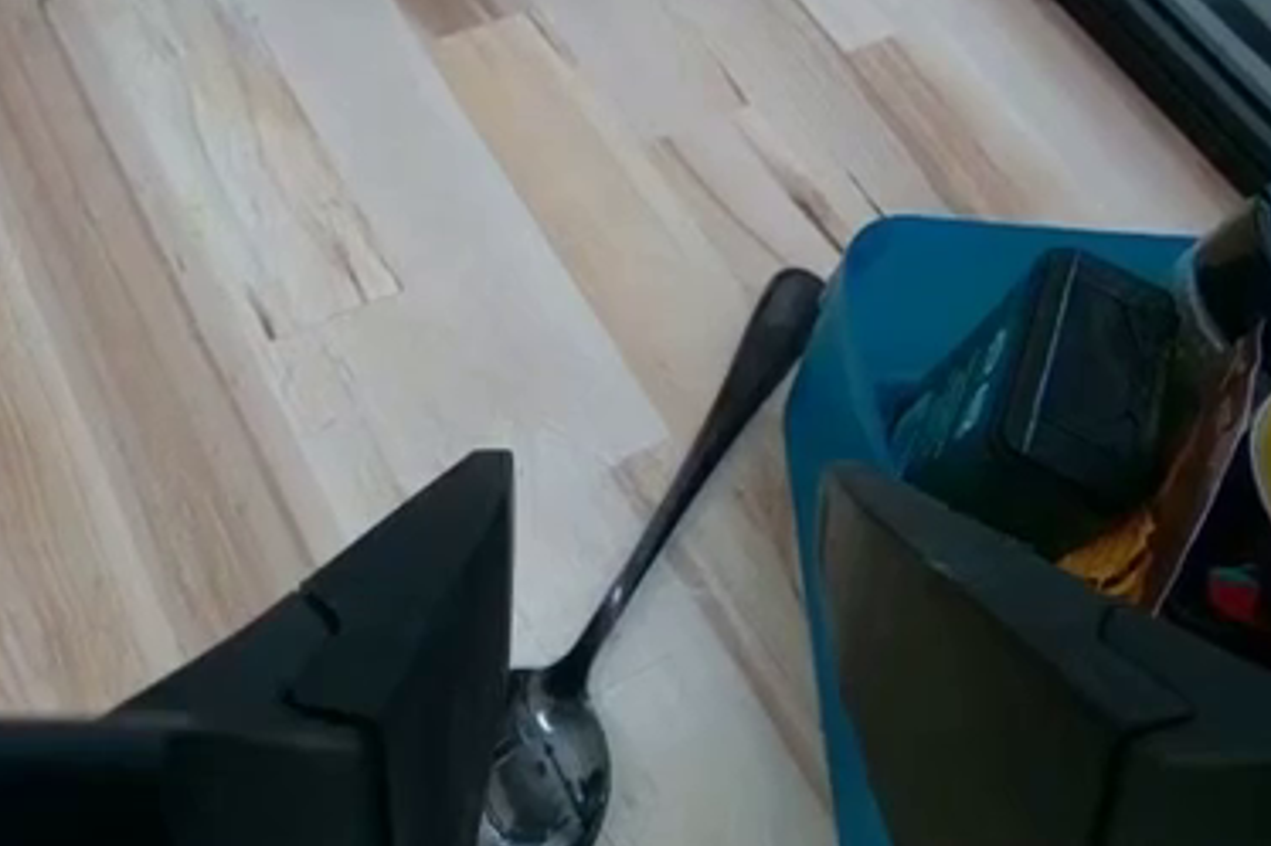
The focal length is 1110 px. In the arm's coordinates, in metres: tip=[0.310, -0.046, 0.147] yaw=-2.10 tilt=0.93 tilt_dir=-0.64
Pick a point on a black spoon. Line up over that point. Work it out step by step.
Black spoon: at (548, 786)
Going straight down, the gripper lands at: (517, 764)
Offset right in the picture: about 0.006 m
Offset up in the picture: about -0.003 m
Picture right, in the arm's axes = (cos(yaw), sin(yaw)) = (cos(-2.10), sin(-2.10)) = (-0.505, -0.863)
Picture up, in the arm's axes = (-sin(yaw), cos(yaw)) = (0.863, -0.505)
Move = offset right * picture right + offset up * picture up = 0.006 * (-0.505, -0.863) + (-0.003) * (0.863, -0.505) = (-0.006, -0.004) m
New position = tip + move = (0.310, -0.046) + (-0.006, -0.004) = (0.304, -0.050) m
Distance to move = sqrt((-0.006)^2 + (-0.004)^2) = 0.007 m
Lined up already (within 0.02 m)? 0.007 < 0.02, so yes
